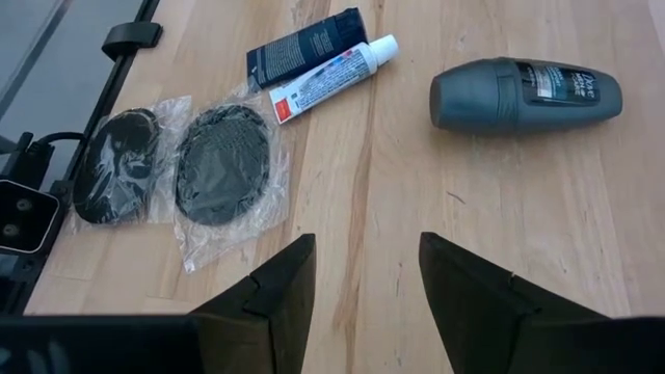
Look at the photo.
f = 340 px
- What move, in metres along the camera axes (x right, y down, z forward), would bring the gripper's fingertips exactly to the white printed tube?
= (-0.013, -0.100, 0.134)
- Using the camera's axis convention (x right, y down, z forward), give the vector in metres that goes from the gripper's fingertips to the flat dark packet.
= (-0.035, -0.128, 0.146)
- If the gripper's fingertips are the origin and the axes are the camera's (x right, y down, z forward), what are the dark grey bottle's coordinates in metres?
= (0.095, -0.071, 0.078)
